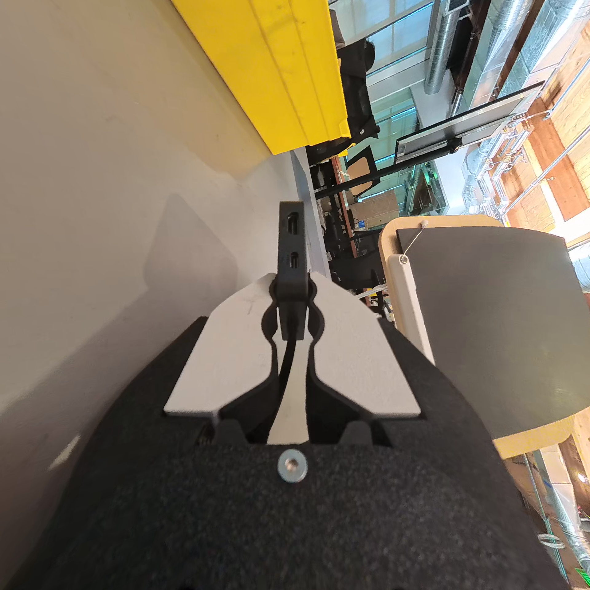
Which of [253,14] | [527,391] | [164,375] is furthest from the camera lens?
[527,391]

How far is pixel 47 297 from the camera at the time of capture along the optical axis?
0.239 ft

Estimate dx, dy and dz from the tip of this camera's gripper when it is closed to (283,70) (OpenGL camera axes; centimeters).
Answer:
(-1.0, 19.5, -8.3)

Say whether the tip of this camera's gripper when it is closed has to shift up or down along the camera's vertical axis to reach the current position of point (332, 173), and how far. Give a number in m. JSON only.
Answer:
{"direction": "up", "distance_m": 1.240}

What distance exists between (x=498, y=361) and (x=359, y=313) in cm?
35.9

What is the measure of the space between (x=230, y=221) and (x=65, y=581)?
18.0cm

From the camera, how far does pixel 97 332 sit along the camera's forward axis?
3.29 inches

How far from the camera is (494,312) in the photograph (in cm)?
36.0

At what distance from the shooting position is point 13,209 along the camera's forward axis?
70mm

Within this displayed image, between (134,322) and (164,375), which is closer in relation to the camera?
(164,375)

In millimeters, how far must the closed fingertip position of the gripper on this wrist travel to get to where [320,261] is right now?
363

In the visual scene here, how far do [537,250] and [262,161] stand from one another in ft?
1.632

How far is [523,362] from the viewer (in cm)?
35.1

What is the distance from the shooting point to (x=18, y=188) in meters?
0.072

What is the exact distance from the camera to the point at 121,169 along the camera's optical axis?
0.107 metres

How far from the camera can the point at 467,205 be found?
4.492 meters

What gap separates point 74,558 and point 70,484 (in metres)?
0.016

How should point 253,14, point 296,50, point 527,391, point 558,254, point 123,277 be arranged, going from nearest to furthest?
point 123,277 → point 253,14 → point 296,50 → point 527,391 → point 558,254

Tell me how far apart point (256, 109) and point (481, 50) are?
4949 millimetres

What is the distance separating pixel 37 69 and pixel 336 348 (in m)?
0.138

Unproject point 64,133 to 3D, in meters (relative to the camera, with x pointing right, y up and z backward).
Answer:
(-0.082, 0.057, -0.087)

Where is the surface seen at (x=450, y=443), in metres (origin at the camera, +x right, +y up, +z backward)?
(0.036, -0.034, -0.057)

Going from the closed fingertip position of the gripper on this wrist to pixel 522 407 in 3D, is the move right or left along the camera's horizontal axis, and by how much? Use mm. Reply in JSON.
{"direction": "right", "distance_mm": 302}

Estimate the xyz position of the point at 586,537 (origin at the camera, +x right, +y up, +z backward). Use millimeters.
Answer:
(4481, -3730, -3806)

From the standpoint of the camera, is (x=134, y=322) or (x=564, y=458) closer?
(x=134, y=322)

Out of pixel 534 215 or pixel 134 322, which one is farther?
pixel 534 215

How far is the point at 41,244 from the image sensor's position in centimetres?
7.4
